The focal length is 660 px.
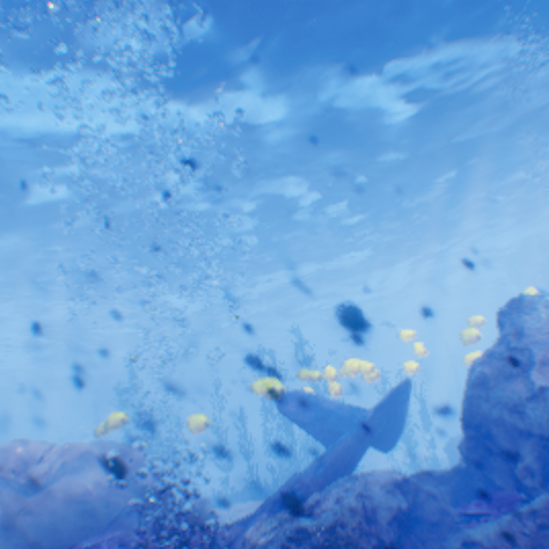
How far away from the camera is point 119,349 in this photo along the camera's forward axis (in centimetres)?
6134

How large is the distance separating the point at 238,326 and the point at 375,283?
604 inches

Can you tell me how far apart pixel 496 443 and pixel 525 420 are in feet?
3.34

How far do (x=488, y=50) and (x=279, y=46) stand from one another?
6.02m

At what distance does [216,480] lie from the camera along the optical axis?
5171cm

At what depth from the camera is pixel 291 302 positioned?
51543 mm

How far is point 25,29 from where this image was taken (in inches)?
574

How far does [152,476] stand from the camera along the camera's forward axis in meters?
15.2

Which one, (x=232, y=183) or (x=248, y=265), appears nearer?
(x=232, y=183)

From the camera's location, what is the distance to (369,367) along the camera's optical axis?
18.9m

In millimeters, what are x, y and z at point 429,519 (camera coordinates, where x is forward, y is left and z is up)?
(11145, -2736, -4320)

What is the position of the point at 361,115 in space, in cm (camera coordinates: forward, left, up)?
(2096, -283, 497)

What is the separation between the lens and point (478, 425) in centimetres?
1126

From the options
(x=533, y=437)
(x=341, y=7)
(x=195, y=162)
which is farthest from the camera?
(x=195, y=162)

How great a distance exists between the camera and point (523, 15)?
54.7 ft

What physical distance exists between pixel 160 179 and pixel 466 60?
11.0 meters

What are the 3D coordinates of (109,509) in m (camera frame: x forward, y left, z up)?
(13.18, 3.28, -4.76)

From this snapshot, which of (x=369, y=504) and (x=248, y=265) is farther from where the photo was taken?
(x=248, y=265)

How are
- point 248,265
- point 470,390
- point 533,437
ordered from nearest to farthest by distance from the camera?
point 533,437 < point 470,390 < point 248,265

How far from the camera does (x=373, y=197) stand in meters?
29.2

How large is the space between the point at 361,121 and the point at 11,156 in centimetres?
1081

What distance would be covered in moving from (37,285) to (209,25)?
76.6ft

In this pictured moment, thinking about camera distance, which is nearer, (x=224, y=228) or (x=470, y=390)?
(x=470, y=390)
